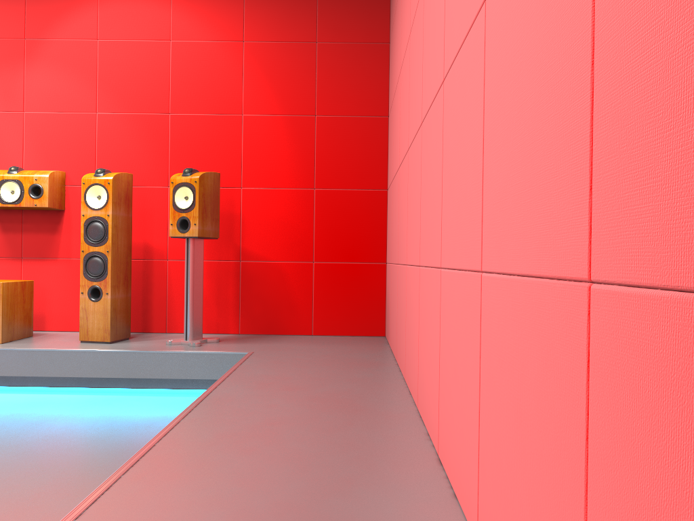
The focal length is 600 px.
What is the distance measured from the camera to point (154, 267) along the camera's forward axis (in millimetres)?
4109

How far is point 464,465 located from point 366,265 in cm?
290

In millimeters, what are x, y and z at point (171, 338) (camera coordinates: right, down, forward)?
(-1132, 500, 3869)

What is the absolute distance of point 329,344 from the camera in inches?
144

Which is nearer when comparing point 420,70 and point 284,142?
point 420,70

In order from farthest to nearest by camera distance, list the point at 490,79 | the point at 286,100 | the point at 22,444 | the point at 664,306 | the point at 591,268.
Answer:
the point at 286,100
the point at 22,444
the point at 490,79
the point at 591,268
the point at 664,306

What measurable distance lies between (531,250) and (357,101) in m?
3.48

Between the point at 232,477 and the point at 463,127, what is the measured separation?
0.97 meters

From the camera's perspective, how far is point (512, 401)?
875mm

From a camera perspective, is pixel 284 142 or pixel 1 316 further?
pixel 284 142

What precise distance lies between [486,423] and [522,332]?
0.28 meters

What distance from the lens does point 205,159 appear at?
4.11 meters

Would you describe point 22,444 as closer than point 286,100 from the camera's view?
Yes

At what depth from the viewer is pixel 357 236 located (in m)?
4.10

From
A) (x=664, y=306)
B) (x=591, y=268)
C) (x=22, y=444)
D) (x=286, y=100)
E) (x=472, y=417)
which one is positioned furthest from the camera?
(x=286, y=100)

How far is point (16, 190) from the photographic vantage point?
390 centimetres

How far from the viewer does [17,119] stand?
4116 mm

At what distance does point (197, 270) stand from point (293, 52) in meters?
1.64

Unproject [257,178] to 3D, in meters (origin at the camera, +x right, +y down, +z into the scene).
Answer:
(-0.61, -0.56, 4.10)

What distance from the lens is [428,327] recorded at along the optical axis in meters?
1.83

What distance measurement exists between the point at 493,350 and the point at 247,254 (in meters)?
3.25

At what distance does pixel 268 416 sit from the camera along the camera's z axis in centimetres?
198

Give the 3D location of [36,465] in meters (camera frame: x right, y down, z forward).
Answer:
(-1.14, 0.75, 2.21)
